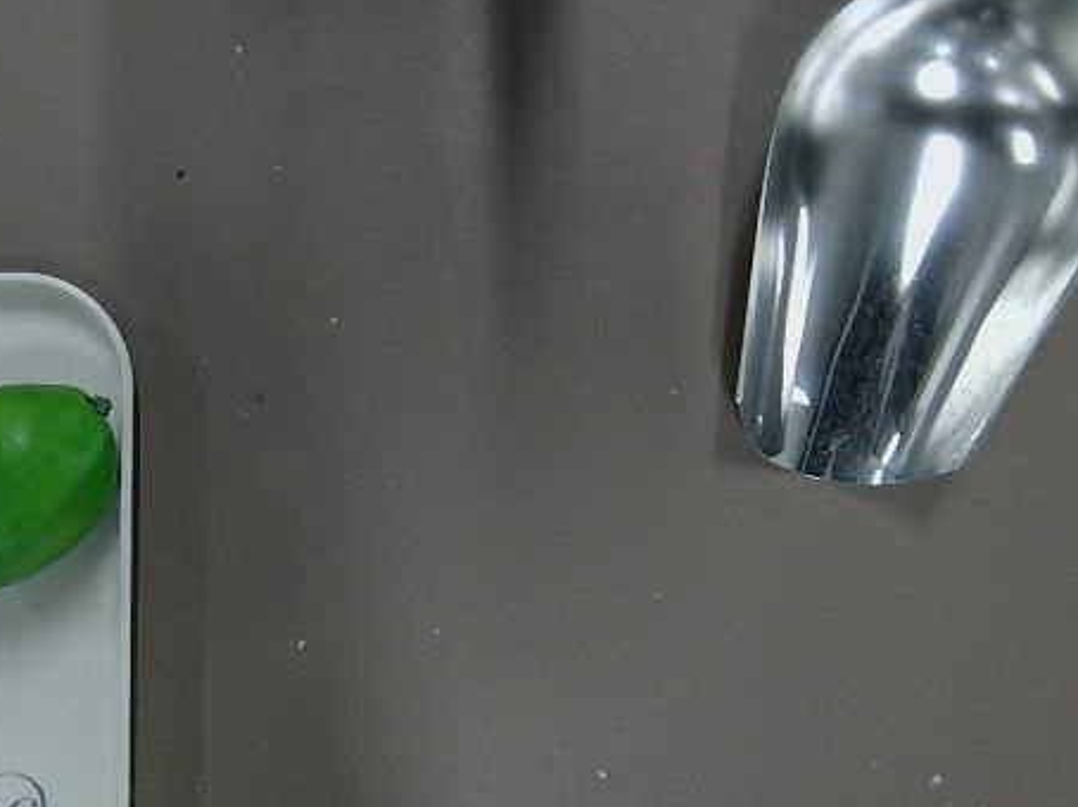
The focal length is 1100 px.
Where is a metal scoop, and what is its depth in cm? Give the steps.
Position in the image: (917, 205)
Edge pixels: (779, 112), (1070, 286)
Size in the image = √((1070 - 779)² + (286 - 112)²) = 339 px
Real size ≈ 9.7 cm
Distance from the camera = focal length · real size / size in the image = 1100 · 9.7 / 339 = 31.5 cm
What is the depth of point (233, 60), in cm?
35.1
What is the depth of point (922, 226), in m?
0.314
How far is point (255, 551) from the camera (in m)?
0.352
